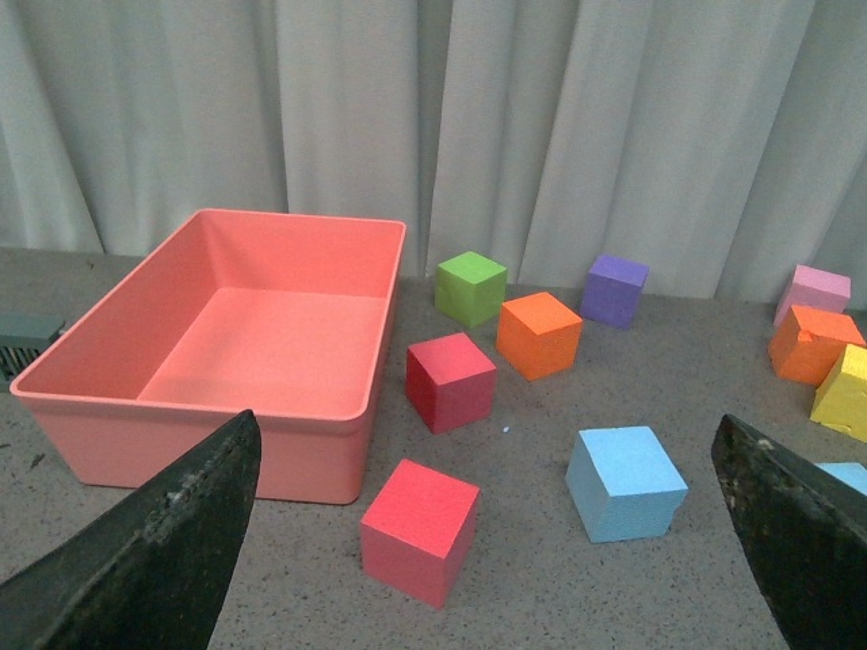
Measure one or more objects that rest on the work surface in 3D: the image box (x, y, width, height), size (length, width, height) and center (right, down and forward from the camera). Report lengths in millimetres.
pink cube: [360, 459, 121, 149], [63, 59, 61], [-7, 145, 366] mm
light blue cube: [566, 427, 122, 116], [64, 60, 61], [141, 126, 411] mm

